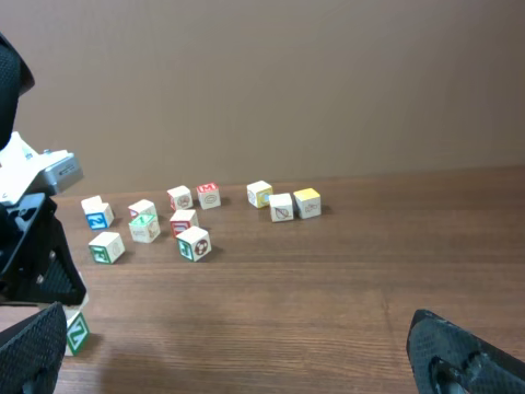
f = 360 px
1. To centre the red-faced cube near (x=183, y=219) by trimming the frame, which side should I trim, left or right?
right
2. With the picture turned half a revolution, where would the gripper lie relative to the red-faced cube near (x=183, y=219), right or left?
left
